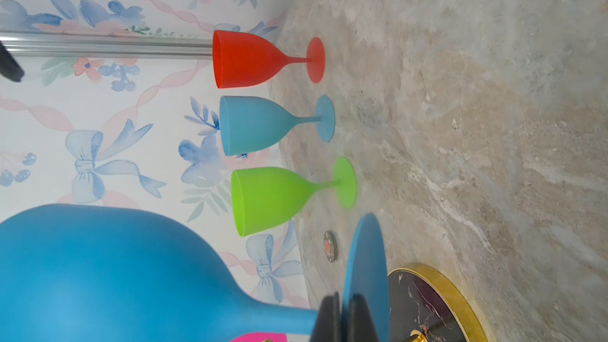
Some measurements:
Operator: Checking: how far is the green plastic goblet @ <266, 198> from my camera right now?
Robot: around 421mm
